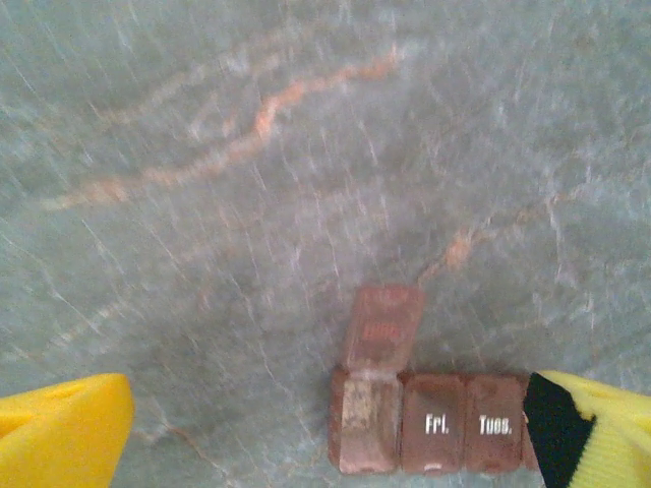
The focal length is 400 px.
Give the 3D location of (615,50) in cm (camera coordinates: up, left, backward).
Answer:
(11.6, -17.6, -23.7)

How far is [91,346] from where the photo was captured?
161mm

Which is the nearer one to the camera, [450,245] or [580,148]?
[450,245]

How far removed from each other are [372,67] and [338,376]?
149 millimetres

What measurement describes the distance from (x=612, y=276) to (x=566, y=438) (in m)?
0.186

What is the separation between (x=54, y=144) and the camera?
0.537ft

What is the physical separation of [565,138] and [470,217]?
7.8cm

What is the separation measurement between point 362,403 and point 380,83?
0.150 metres

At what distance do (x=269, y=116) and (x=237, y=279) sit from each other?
0.250ft

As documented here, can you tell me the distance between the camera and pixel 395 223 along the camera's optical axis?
19.5 cm

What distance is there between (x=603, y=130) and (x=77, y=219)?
0.911 feet

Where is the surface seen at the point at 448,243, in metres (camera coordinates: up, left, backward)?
(0.001, -0.064, -0.201)

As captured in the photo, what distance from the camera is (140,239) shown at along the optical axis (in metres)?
0.168

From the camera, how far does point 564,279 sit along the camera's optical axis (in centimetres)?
21.5

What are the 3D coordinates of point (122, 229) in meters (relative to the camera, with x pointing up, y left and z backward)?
(0.007, 0.083, -0.167)

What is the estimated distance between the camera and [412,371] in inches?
7.51

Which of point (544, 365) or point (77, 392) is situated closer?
point (77, 392)

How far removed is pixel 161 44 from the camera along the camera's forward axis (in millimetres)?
177

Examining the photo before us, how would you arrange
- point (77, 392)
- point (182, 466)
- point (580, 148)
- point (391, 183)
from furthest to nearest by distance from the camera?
point (580, 148)
point (391, 183)
point (182, 466)
point (77, 392)

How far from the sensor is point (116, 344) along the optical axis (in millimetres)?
163

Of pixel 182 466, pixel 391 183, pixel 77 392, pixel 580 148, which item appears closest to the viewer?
pixel 77 392

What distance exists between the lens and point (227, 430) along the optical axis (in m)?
0.170

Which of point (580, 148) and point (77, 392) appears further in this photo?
point (580, 148)
